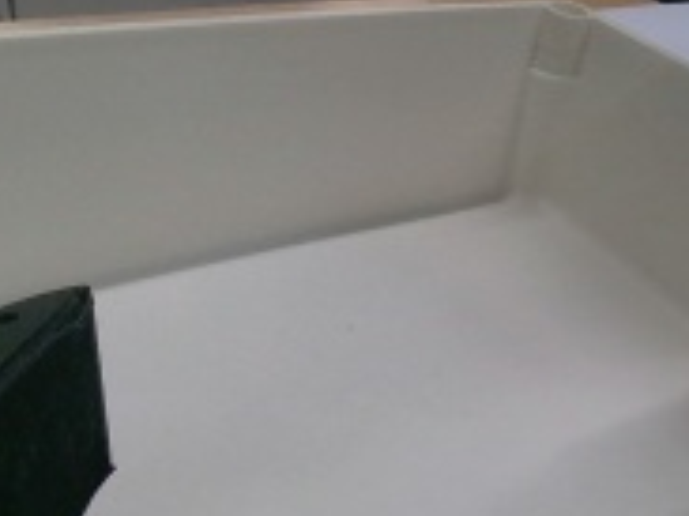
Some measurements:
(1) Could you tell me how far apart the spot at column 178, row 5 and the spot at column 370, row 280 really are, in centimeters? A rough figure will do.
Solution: Roughly 225 centimeters.
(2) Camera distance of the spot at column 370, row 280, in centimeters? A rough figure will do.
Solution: Roughly 29 centimeters.
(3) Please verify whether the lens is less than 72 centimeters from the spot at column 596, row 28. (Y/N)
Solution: Y.
